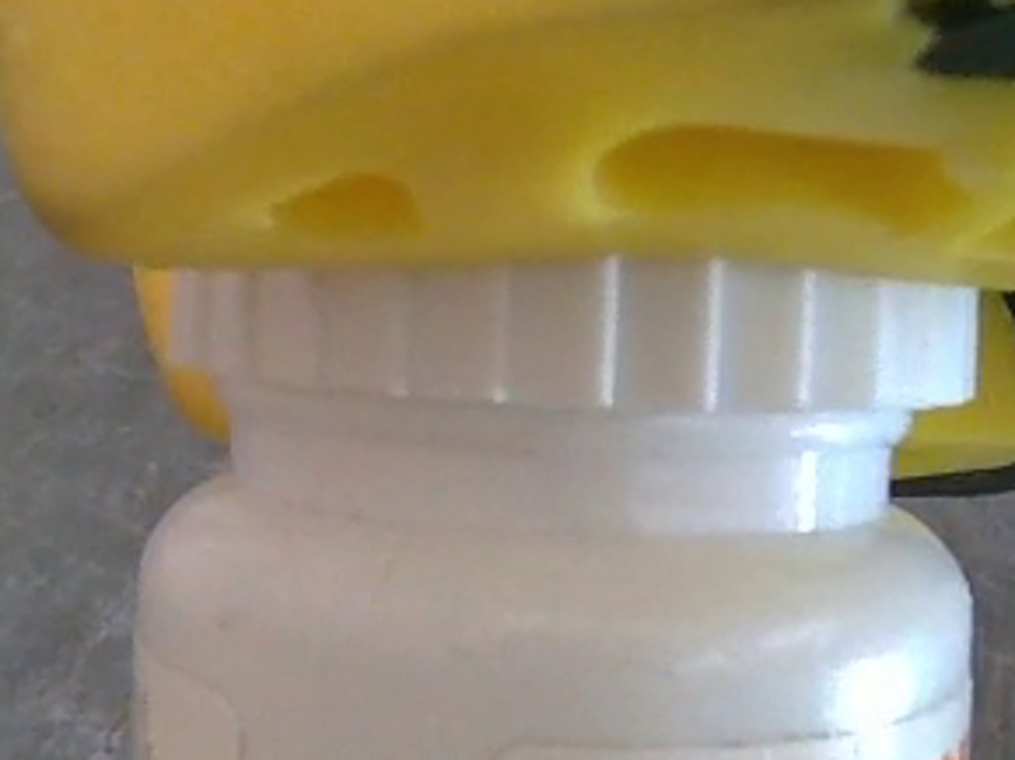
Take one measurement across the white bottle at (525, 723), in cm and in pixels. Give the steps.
Physical size ≈ 3.9 cm
Endpoints: (142, 716), (964, 732)
Size in pixels = √((964 - 142)² + (732 - 716)²) = 822 px
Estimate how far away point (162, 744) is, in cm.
6.3
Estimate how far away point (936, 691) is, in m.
0.064
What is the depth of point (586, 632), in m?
0.056
